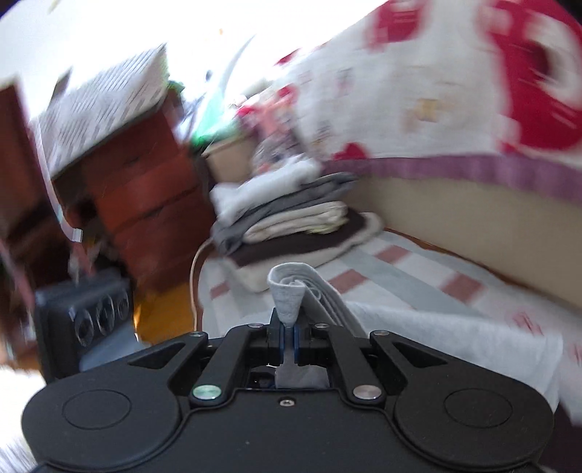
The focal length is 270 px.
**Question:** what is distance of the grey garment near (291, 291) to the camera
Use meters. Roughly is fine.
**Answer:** roughly 0.12 m

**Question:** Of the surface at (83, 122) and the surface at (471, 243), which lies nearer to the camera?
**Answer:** the surface at (471, 243)

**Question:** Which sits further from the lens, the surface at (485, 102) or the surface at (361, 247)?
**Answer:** the surface at (361, 247)

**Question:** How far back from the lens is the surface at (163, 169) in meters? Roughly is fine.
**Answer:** roughly 0.85 m

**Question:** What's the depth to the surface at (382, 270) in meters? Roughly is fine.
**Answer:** roughly 0.49 m

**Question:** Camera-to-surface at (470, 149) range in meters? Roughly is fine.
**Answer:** roughly 0.31 m

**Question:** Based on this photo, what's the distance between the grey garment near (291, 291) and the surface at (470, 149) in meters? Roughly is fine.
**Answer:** roughly 0.37 m

